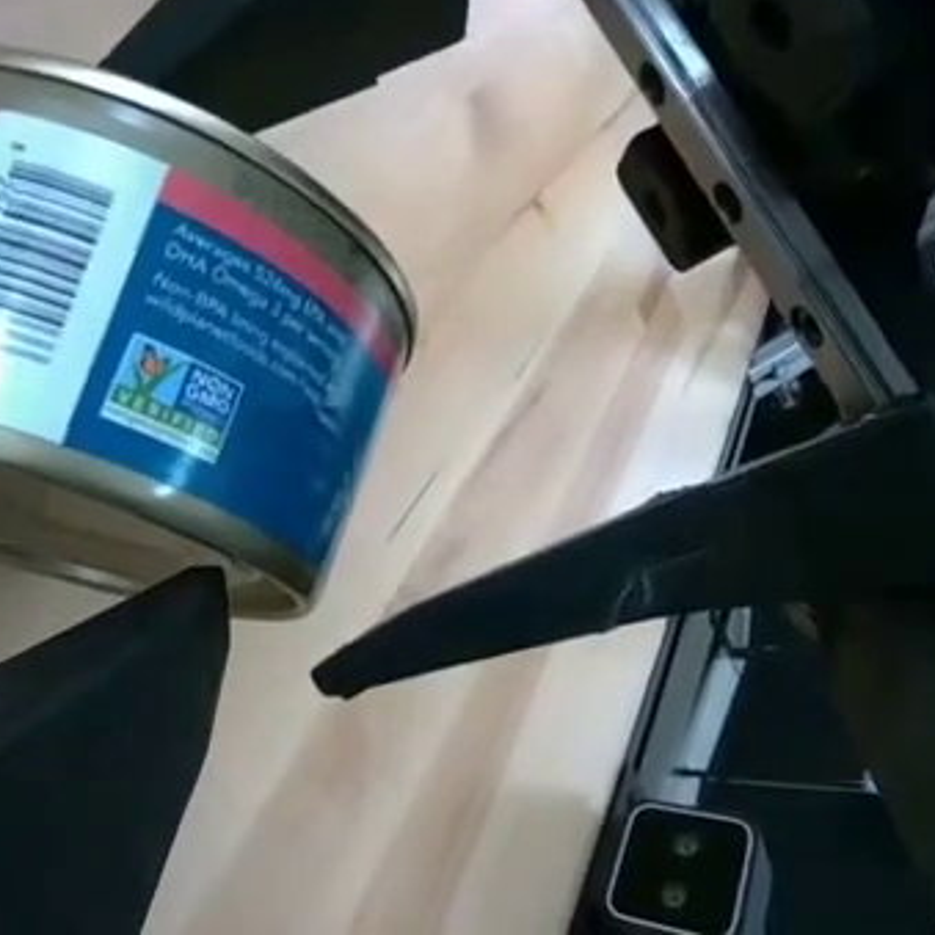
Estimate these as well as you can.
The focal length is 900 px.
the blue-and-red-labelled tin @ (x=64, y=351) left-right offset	0.048 meters left
